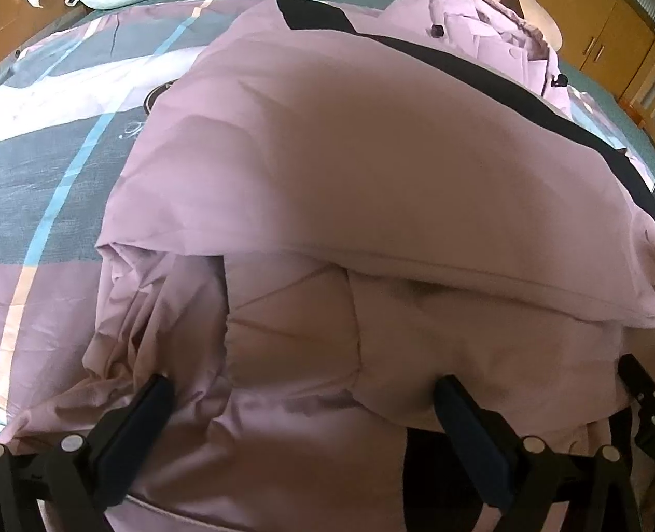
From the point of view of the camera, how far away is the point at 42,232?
0.149 m

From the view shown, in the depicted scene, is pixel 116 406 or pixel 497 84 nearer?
pixel 116 406

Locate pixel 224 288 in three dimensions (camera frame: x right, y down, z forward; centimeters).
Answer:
(-3.6, 0.8, 10.8)

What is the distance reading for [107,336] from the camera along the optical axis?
9.7cm

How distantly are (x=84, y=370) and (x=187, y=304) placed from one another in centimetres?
8.0

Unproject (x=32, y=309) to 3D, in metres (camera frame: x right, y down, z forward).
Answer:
(-0.171, 0.022, 0.125)

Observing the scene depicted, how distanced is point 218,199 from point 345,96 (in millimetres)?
55

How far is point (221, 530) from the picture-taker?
69 mm

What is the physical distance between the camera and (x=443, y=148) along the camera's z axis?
102 mm

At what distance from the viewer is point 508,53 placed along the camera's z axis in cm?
25.8

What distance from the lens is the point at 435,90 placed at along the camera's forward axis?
0.109 metres

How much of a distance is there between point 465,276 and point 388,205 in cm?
3.4

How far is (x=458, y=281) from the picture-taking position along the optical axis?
0.098 meters

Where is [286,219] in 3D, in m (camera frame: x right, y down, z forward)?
(-0.012, -0.014, 0.091)

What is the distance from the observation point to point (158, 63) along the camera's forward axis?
259 millimetres

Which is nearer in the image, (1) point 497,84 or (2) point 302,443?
(2) point 302,443

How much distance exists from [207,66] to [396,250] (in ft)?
0.347

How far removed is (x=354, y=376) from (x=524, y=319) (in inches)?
2.84

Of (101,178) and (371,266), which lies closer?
(371,266)

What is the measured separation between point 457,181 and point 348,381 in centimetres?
7.6

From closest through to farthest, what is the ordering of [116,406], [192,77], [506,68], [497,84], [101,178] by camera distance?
[116,406], [192,77], [497,84], [101,178], [506,68]

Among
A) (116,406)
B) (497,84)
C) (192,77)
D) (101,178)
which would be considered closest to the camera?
(116,406)

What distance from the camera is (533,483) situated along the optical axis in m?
0.050
